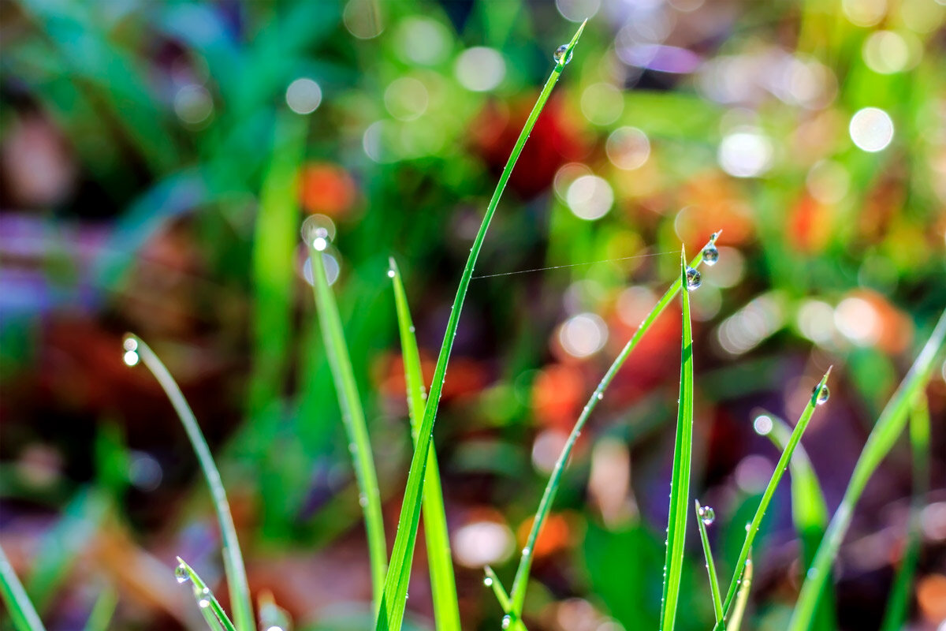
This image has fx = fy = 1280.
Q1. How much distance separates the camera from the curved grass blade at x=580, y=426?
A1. 12.9 centimeters

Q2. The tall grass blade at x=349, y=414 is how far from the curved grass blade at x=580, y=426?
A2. 2.7 centimeters

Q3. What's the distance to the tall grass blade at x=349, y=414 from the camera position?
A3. 14.1 centimeters

